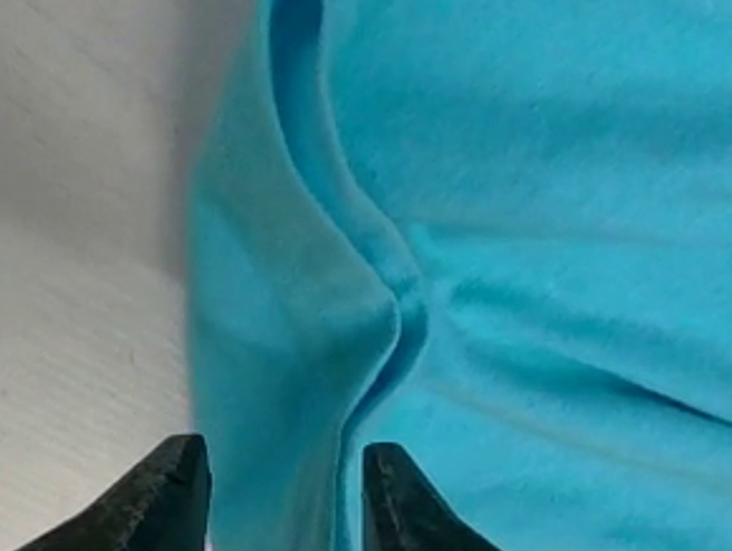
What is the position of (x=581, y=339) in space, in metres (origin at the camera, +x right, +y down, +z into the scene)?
(0.040, 0.012, 0.188)

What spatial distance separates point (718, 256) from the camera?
0.180 metres

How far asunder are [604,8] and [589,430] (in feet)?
0.282

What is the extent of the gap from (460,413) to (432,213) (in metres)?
0.046

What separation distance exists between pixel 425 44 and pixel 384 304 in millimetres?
43

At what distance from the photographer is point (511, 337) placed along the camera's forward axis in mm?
184

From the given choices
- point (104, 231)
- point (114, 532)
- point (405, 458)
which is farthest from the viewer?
point (104, 231)

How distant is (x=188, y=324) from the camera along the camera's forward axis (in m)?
0.177

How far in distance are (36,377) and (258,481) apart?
4.7cm

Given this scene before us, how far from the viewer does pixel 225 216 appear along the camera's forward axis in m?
0.162

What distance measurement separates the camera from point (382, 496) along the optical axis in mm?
115

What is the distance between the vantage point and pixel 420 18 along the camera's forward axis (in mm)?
149

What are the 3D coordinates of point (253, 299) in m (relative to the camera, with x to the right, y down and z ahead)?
(-0.019, 0.004, 0.170)

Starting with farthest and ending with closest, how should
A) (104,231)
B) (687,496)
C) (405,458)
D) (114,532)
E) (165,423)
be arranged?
(687,496)
(165,423)
(104,231)
(405,458)
(114,532)

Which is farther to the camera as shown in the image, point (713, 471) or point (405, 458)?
point (713, 471)

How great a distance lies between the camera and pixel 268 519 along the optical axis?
0.194m

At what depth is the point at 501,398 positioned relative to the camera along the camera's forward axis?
19.0 cm

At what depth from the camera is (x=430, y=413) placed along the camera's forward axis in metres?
0.192

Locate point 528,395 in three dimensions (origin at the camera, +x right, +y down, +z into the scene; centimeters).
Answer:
(3.1, 2.3, 19.1)

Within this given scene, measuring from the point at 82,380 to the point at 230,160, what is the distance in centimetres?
5.5

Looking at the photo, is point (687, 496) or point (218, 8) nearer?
point (218, 8)

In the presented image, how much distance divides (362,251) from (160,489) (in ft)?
0.202

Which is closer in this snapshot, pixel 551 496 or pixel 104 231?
pixel 104 231
